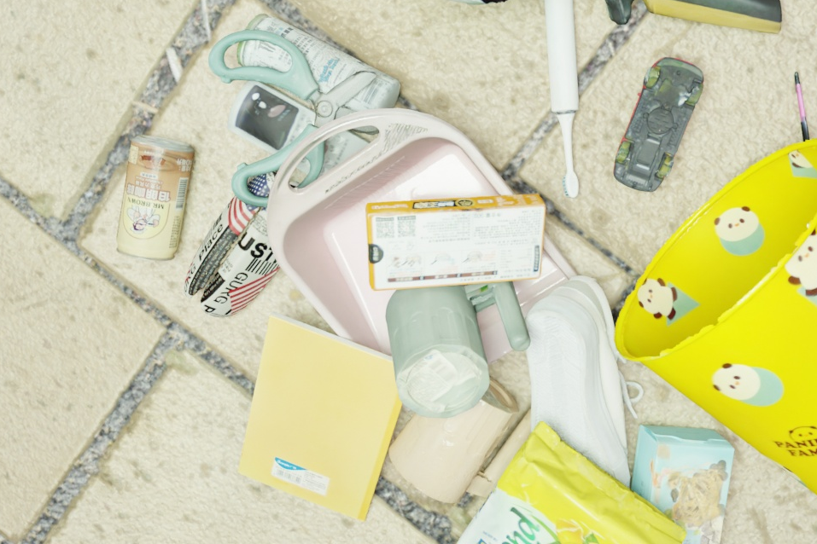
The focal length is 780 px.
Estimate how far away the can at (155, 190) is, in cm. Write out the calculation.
Edges: (164, 138), (144, 258)
Actual span ≈ 12.0 cm
Span in pixels = √((164 − 144)² + (258 − 138)²) = 122 px
Depth = focal length × actual span ÷ span in pixels = 780 × 12.0 ÷ 122 = 76.7 cm
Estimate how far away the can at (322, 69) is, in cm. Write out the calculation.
Edges: (246, 27), (395, 106)
Actual span ≈ 15.8 cm
Span in pixels = √((395 − 246)² + (106 − 27)²) = 169 px
Depth = focal length × actual span ÷ span in pixels = 780 × 15.8 ÷ 169 = 72.9 cm
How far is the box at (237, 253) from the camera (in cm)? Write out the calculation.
Edges: (273, 175), (192, 296)
Actual span ≈ 14.3 cm
Span in pixels = √((273 − 192)² + (296 − 175)²) = 146 px
Depth = focal length × actual span ÷ span in pixels = 780 × 14.3 ÷ 146 = 76.4 cm
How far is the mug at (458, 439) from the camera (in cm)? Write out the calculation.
Edges: (496, 380), (415, 488)
Actual span ≈ 13.0 cm
Span in pixels = √((496 − 415)² + (488 − 380)²) = 135 px
Depth = focal length × actual span ÷ span in pixels = 780 × 13.0 ÷ 135 = 75.1 cm
